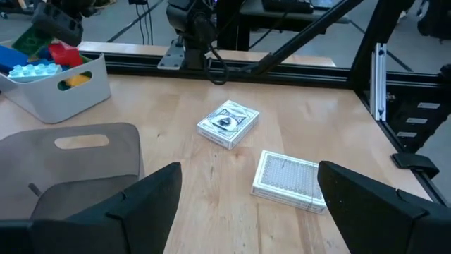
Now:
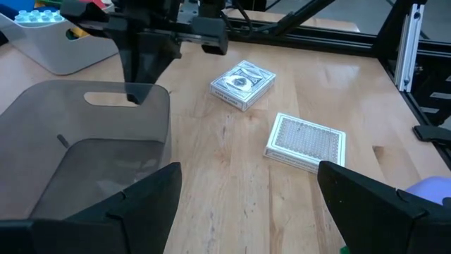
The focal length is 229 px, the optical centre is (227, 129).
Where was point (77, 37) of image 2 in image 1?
[70, 86]
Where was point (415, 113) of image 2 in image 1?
[392, 141]
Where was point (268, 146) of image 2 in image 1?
[254, 184]
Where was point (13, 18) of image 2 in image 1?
[7, 74]
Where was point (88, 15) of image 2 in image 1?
moved
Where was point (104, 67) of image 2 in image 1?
[95, 113]
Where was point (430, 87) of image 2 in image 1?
[405, 113]
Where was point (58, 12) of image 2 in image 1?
[51, 65]
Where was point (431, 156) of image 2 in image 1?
[410, 182]
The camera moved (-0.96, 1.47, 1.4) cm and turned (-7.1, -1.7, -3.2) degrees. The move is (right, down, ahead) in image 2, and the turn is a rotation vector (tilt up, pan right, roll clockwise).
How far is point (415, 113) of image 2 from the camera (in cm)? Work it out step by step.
In image 1: (392, 141)
Lens distortion: small
Corrected for the turn = (392, 141) rotated by (7.1, 1.7, 3.2) degrees = (402, 122)
Shift in x = 402 - 415 = -13 px
Pixels from centre = 402 - 227 = 175 px
Depth = (focal length * move right - pixels from centre * move ahead) / shift = (229 * (-0.96) - 175 * 1.4) / (-13) = (-219.84 - 245) / (-13) = -464.84 / (-13) = 35.8 cm
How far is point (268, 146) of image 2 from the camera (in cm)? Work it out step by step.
In image 1: (254, 184)
Lens distortion: small
Corrected for the turn = (254, 184) rotated by (7.1, 1.7, 3.2) degrees = (258, 156)
Shift in x = 258 - 268 = -10 px
Pixels from centre = 258 - 227 = 31 px
Depth = (focal length * move right - pixels from centre * move ahead) / shift = (229 * (-0.96) - 31 * 1.4) / (-10) = (-219.84 - 43.4) / (-10) = -263.24 / (-10) = 26.3 cm
